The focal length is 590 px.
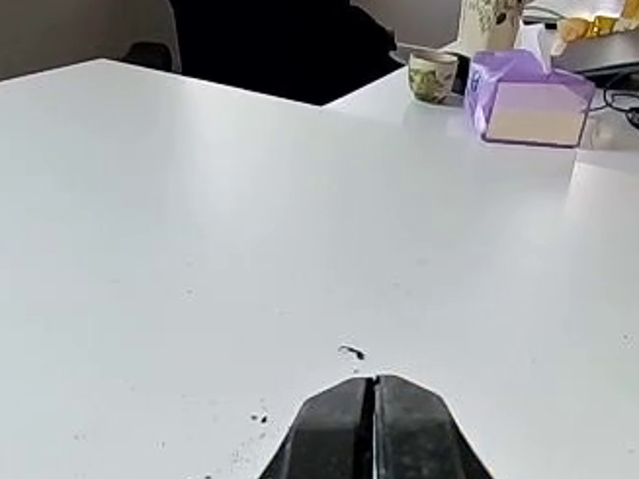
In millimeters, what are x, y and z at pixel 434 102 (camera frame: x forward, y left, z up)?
(690, -128, 147)

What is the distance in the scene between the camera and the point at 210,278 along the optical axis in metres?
0.33

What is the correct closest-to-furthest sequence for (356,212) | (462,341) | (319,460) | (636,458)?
(319,460), (636,458), (462,341), (356,212)

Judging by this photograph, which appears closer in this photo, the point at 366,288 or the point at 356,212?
the point at 366,288

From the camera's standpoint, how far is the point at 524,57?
0.60m

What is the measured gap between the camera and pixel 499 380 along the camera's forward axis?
26.7 centimetres

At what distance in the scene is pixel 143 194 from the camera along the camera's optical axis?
16.74 inches

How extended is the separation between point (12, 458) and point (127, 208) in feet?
0.70

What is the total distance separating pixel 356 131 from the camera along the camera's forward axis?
0.58 metres

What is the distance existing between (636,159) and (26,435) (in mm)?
560

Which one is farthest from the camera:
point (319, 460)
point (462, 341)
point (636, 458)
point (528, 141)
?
point (528, 141)

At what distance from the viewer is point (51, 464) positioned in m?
0.21

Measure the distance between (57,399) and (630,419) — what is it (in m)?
0.25

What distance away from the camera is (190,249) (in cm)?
36.2

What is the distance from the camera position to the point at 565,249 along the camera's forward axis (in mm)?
392

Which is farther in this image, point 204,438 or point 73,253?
point 73,253

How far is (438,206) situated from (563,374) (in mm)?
193

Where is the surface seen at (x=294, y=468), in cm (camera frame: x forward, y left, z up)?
(6.9, 0.3, -2.8)

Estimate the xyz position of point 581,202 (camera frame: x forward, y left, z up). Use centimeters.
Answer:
(46.5, -20.4, 2.8)

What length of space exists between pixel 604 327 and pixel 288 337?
17.2cm

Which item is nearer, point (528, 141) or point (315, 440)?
point (315, 440)

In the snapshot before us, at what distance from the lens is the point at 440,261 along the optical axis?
0.37 m

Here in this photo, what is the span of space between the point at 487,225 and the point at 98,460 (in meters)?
0.30
